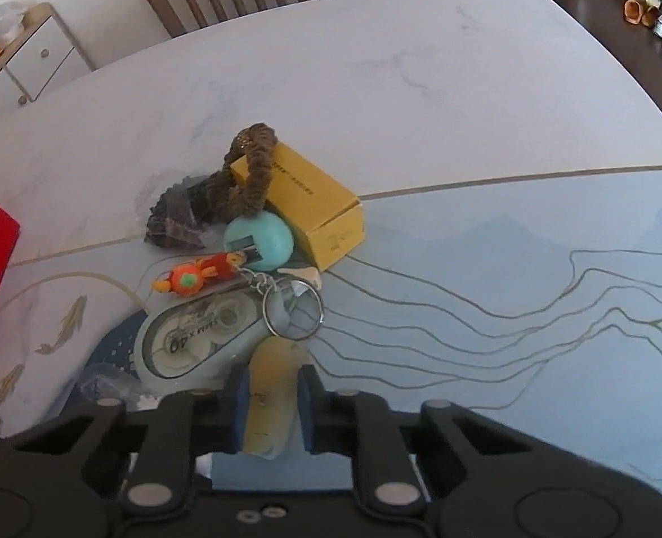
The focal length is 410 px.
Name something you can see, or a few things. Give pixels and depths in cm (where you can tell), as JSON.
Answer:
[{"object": "clear correction-tape dispenser", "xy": [200, 332]}, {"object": "yellow box", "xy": [313, 202], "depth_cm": 18.9}]

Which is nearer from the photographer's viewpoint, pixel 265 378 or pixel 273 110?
pixel 265 378

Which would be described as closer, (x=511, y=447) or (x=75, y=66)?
(x=511, y=447)

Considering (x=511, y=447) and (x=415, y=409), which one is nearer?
(x=511, y=447)

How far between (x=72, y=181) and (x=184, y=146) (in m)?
0.12

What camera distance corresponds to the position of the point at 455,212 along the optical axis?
20.8 centimetres

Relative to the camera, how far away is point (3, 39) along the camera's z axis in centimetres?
74.7

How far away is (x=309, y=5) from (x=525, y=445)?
430 millimetres

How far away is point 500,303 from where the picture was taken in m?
0.18

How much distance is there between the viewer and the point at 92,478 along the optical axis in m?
0.06

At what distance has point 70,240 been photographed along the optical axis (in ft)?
0.88

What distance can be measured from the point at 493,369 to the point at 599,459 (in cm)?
6.3

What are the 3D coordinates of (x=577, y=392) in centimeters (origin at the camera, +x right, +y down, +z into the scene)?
(10.5, 5.0, 14.9)

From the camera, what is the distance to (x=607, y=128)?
21.4cm

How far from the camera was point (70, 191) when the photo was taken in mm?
303

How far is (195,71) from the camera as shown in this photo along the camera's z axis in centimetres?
35.1

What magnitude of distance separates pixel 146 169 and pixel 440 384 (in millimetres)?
253

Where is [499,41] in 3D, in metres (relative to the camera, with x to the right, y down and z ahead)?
(0.139, -0.178, 0.278)
